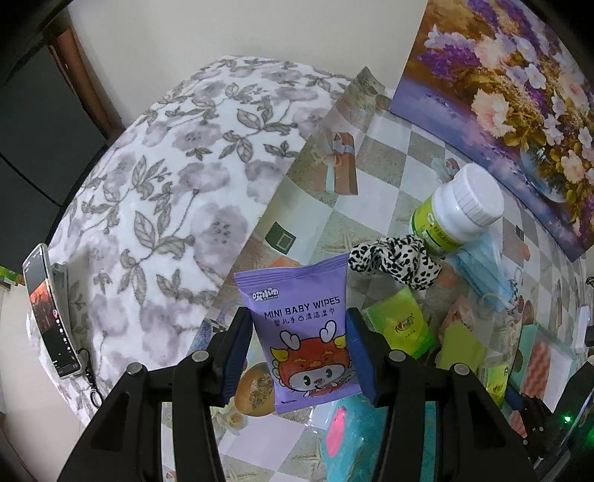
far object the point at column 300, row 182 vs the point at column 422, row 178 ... The point at column 422, row 178
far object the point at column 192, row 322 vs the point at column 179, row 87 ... The point at column 179, row 87
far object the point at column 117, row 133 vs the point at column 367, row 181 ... The point at column 117, row 133
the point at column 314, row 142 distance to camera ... 23 centimeters
